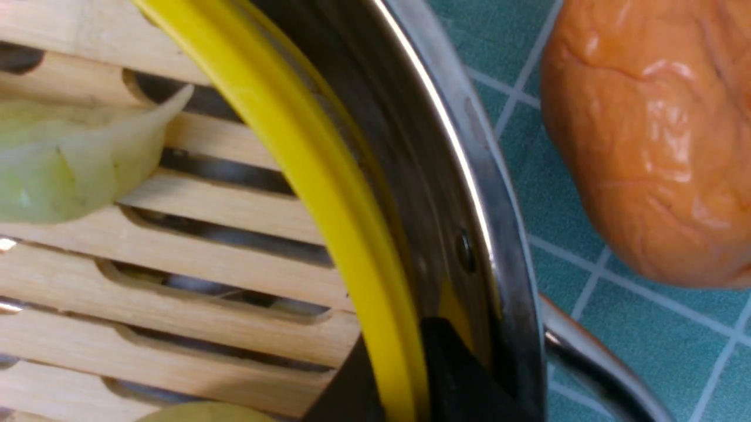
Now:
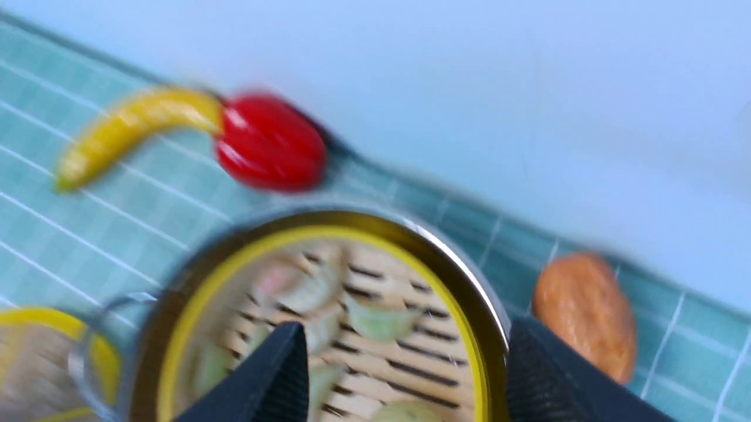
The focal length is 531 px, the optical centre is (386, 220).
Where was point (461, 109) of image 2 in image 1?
out of view
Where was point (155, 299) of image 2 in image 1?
out of view
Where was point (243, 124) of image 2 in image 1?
out of view
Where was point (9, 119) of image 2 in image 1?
out of view
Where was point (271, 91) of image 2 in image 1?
out of view
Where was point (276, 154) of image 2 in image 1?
out of view
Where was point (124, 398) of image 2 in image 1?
out of view
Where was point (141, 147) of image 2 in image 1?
out of view
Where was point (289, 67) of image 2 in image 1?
out of view
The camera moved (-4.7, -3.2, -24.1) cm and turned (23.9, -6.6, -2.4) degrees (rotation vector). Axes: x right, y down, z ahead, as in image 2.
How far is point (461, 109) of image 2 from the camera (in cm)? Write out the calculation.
In image 1: out of view, so can't triangulate
Estimated depth ~ 30.4 cm
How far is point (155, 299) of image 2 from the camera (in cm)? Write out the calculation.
In image 1: out of view, so can't triangulate
Estimated depth ~ 37.8 cm
